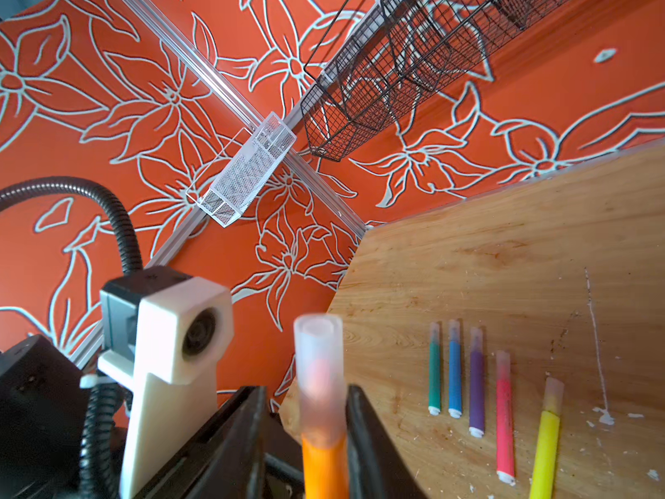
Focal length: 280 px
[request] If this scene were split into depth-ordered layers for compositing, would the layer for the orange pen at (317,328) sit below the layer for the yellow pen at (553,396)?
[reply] no
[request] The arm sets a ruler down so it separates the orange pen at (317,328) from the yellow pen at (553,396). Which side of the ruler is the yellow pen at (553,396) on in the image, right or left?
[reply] right
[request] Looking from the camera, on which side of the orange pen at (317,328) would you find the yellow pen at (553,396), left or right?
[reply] right
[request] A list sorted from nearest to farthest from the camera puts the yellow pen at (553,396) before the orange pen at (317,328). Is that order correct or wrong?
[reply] wrong
